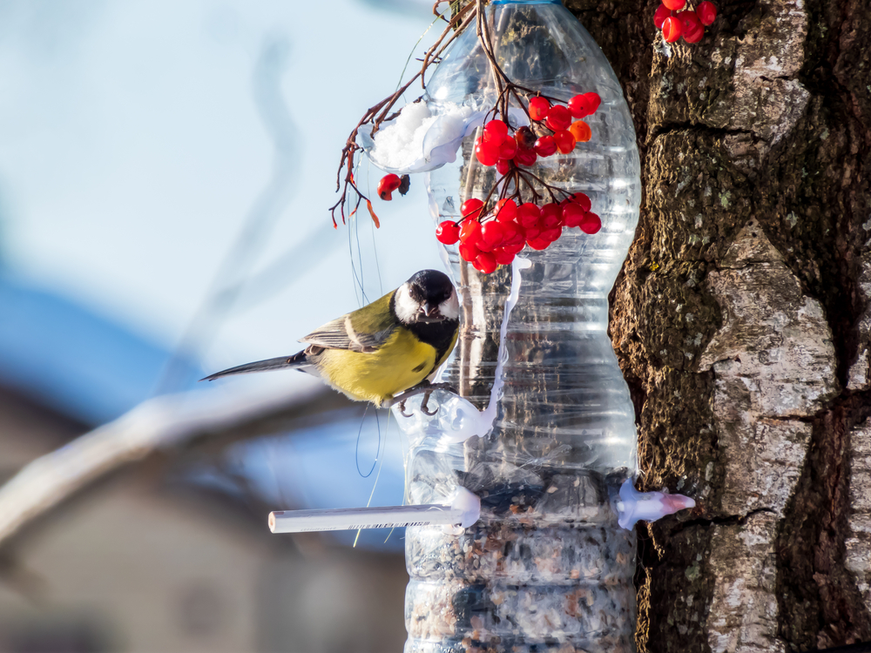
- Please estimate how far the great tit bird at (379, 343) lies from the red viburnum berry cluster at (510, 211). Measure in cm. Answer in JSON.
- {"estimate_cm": 14.4}
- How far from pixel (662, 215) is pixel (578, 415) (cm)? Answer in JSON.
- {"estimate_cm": 10.1}
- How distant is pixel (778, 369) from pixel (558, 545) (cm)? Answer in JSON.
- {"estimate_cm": 12.4}
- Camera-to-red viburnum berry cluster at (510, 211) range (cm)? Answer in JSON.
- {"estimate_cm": 45.6}
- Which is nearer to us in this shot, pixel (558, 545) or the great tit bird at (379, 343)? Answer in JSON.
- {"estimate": "pixel (558, 545)"}
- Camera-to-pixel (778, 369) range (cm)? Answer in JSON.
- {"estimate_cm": 49.1}
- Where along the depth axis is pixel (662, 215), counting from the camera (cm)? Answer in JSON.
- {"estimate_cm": 51.9}
